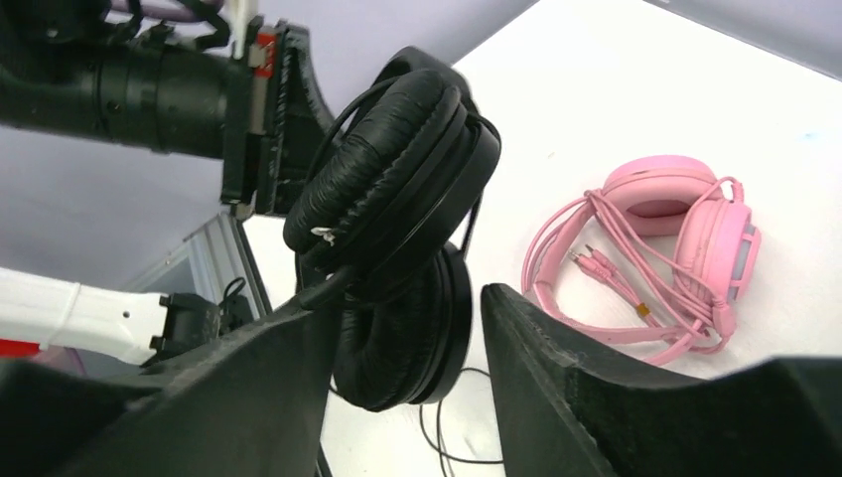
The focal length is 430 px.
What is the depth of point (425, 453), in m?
0.437
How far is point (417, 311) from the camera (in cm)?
14.8
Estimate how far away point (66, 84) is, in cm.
19.4
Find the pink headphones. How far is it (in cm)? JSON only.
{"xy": [658, 198], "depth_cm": 38.3}
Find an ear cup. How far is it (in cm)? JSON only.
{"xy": [387, 146], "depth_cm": 12.6}
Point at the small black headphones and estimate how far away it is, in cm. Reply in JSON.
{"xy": [390, 196], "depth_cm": 12.6}
